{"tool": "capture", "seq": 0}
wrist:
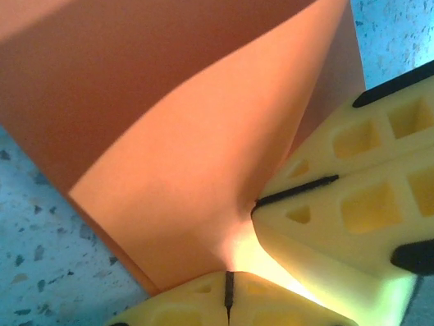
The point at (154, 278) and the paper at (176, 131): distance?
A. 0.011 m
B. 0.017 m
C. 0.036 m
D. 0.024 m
C.
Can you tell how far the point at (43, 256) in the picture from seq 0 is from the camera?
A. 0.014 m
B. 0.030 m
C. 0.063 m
C.
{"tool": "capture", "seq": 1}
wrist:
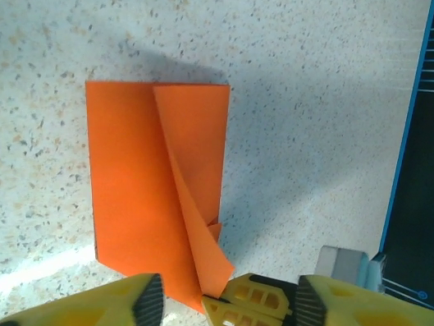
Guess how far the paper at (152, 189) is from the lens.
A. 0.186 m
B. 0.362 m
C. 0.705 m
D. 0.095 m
A.
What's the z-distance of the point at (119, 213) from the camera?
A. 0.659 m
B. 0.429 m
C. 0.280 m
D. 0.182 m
D.
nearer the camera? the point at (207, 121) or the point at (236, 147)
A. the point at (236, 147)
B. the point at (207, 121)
B.
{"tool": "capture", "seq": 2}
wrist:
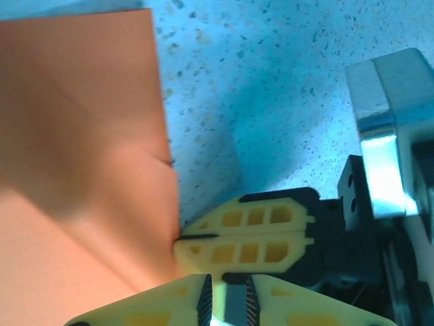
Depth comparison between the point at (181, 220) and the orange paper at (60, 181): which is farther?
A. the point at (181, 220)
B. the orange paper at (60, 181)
A.
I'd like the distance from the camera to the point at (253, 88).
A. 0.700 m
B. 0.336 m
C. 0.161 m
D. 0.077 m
C.
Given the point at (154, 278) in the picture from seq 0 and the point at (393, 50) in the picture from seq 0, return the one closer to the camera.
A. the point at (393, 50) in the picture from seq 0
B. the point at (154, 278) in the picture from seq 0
B.
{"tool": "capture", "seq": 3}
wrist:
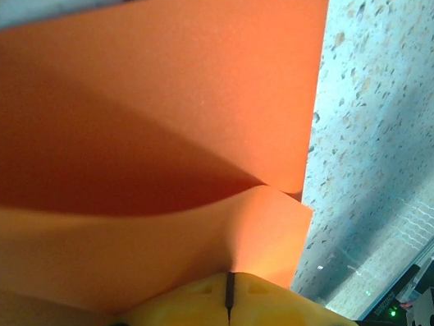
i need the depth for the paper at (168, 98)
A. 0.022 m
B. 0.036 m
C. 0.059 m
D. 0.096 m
C.
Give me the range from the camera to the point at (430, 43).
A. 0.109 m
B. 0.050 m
A.
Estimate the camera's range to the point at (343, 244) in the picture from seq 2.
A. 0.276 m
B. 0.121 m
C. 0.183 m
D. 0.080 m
B.
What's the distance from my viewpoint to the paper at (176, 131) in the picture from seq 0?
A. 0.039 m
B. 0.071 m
B.
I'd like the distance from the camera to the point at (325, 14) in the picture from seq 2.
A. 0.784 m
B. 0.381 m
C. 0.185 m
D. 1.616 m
C.
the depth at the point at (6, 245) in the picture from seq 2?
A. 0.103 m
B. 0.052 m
A.
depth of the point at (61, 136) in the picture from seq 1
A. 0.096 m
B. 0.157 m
B.
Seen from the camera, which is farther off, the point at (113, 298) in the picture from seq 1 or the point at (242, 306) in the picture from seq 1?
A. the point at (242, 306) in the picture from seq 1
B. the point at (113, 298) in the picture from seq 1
A.
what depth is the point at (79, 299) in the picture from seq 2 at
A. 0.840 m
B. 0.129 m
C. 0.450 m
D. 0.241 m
B.
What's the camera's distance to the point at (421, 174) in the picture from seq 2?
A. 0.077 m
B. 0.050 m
A.
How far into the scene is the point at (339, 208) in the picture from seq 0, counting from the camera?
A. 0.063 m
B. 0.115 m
A.
